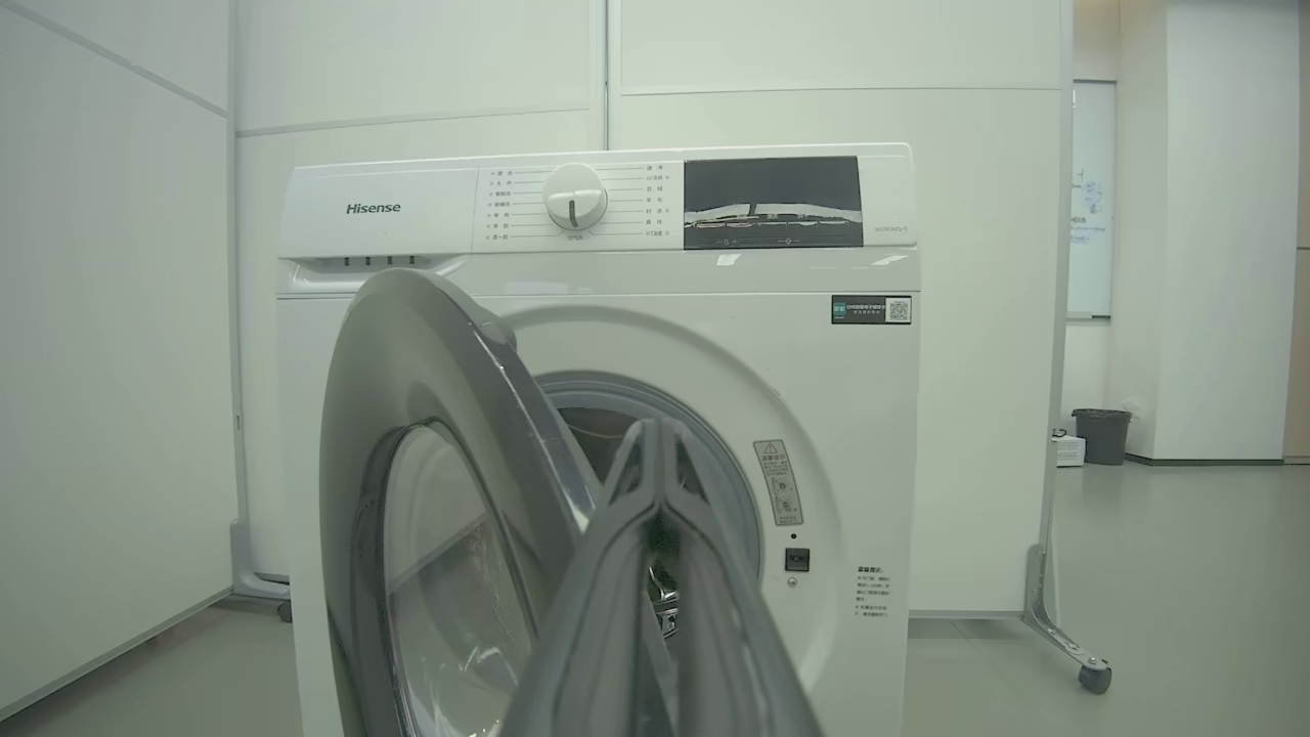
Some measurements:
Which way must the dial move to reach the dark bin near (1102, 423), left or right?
Right.

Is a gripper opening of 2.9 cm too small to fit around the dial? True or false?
True.

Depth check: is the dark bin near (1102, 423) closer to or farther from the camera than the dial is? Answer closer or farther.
Farther.

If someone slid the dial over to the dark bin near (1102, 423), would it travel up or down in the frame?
Down.

